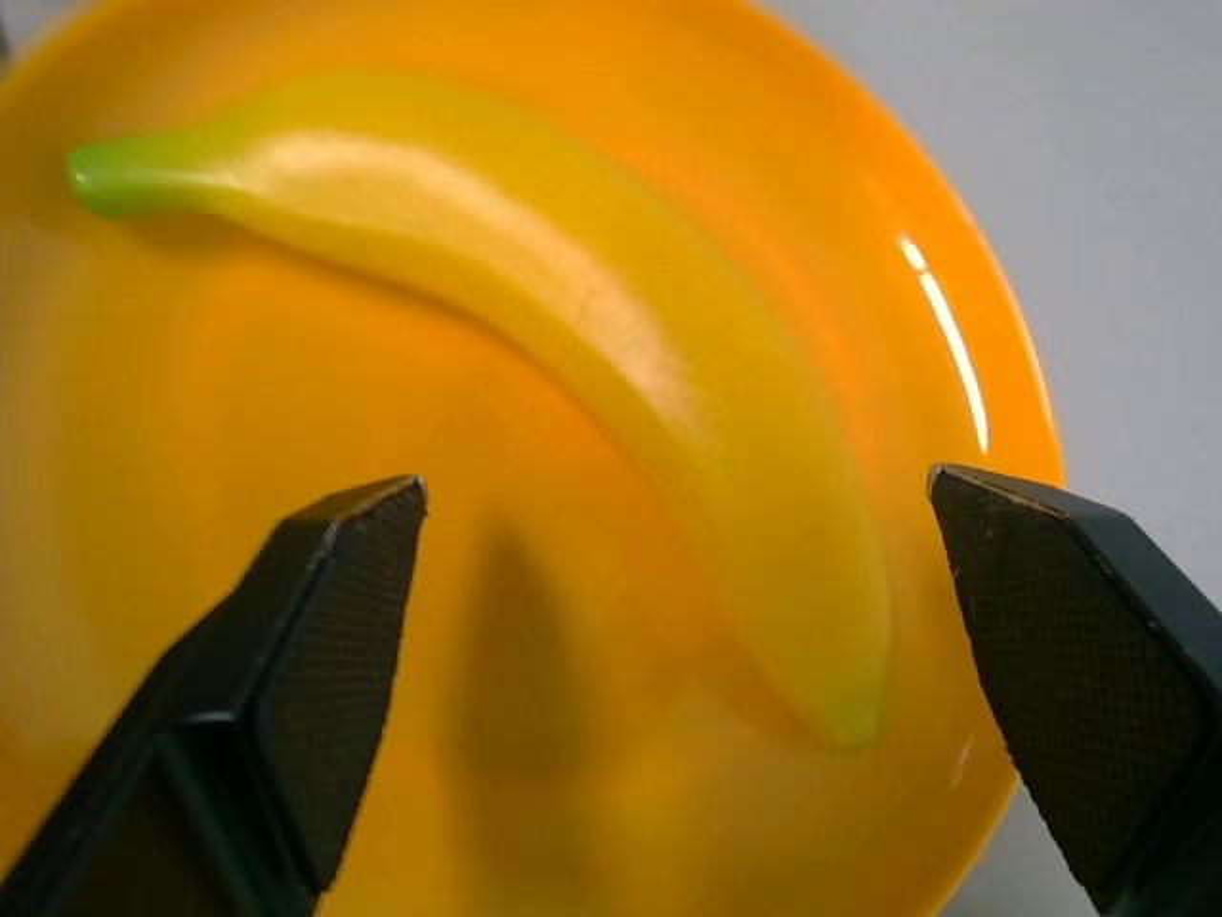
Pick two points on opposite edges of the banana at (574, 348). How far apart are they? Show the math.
True span ~ 13.1 cm
Edge pixels: (241, 103), (882, 575)
Span in the image = sqrt((882 - 241)**2 + (575 - 103)**2) = 796 px
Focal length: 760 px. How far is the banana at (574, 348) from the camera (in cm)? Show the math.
Distance = focal length * true span / span in the image = 760 * 13.1 / 796 = 12.5 cm
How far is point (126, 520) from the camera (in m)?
0.108
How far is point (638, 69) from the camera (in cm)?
15.8
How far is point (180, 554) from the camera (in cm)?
11.0
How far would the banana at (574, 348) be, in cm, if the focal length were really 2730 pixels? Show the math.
Distance = focal length * true span / span in the image = 2730 * 13.1 / 796 = 44.9 cm
